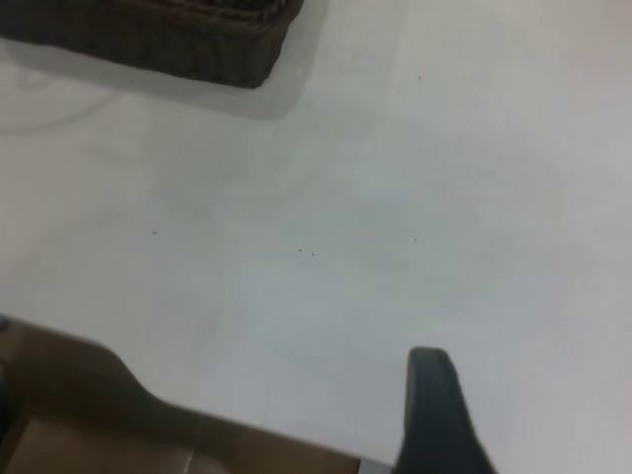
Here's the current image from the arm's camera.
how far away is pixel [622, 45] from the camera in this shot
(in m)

about 0.547 m

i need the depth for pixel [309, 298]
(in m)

about 0.432 m

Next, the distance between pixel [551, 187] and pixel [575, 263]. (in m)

about 0.065 m

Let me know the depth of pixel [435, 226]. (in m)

about 0.462 m

